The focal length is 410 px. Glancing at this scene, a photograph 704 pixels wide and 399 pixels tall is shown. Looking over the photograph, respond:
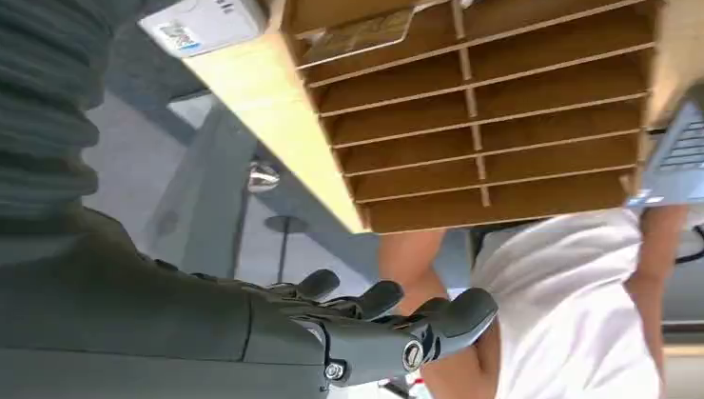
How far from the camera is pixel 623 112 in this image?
0.259 metres

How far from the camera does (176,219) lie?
1.351 m

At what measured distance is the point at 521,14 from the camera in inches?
9.12

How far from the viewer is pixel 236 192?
152.3cm

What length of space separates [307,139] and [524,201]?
0.853ft

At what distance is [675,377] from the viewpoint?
271.2cm

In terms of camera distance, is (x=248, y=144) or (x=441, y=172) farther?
(x=248, y=144)

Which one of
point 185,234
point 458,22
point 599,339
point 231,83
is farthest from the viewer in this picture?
point 185,234

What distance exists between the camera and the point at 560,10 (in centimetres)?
22.2

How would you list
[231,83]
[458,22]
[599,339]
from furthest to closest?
1. [599,339]
2. [231,83]
3. [458,22]

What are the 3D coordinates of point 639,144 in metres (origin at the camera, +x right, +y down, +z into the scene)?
(0.192, -0.037, 0.264)

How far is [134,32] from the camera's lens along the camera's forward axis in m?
1.253

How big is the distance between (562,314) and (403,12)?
0.633 meters

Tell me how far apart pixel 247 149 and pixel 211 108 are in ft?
0.649

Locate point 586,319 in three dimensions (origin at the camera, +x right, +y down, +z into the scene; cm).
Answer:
(40.4, 20.7, 68.3)

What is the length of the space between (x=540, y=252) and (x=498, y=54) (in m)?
0.568

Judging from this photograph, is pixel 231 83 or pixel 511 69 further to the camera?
pixel 231 83

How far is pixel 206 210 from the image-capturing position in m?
1.386

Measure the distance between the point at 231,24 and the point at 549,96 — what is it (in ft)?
0.742

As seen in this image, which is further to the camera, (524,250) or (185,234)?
(185,234)

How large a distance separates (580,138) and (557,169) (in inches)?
1.14

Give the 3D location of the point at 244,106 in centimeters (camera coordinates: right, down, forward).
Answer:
(-11.0, -9.6, 43.1)

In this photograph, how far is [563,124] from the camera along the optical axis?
0.891 feet
